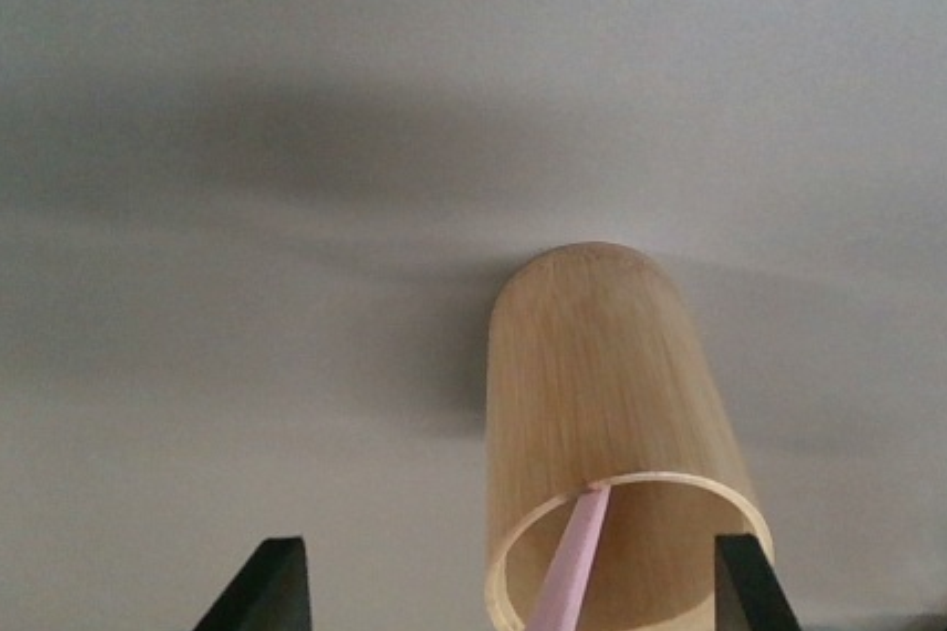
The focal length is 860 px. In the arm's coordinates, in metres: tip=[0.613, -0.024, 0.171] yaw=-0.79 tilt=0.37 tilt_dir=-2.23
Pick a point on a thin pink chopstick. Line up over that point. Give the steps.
Thin pink chopstick: at (558, 601)
Where the gripper would land: (509, 197)
Error right in the image ≈ 0.008 m
Error up in the image ≈ 0.000 m
Image right, in the arm's axes = (cos(yaw), sin(yaw)) = (cos(-0.79), sin(-0.79)) = (0.704, -0.710)
Image up, in the arm's axes = (-sin(yaw), cos(yaw)) = (0.710, 0.704)
Move = error right × image right + error up × image up = 0.008 × (0.704, -0.710) + 0.000 × (0.710, 0.704) = (0.006, -0.006) m
Goal = tip + move = (0.613, -0.024) + (0.006, -0.006) = (0.619, -0.030) m
Length of the move = √(0.006² + (-0.006)²) = 0.008 m
Lined up before moving (within 0.02 m)? 0.008 < 0.02, so yes
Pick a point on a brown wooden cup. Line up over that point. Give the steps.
Brown wooden cup: at (600, 401)
Where the gripper would land: (509, 197)
Error right in the image ≈ 0.025 m
Error up in the image ≈ -0.023 m
Image right, in the arm's axes = (cos(yaw), sin(yaw)) = (cos(-0.79), sin(-0.79)) = (0.704, -0.710)
Image up, in the arm's axes = (-sin(yaw), cos(yaw)) = (0.710, 0.704)
Move = error right × image right + error up × image up = 0.025 × (0.704, -0.710) + (-0.023) × (0.710, 0.704) = (0.001, -0.034) m
Goal = tip + move = (0.613, -0.024) + (0.001, -0.034) = (0.614, -0.058) m
Length of the move = √(0.001² + (-0.034)²) = 0.034 m
Lined up before moving (within 0.02 m)? 0.034 ≥ 0.02, so no
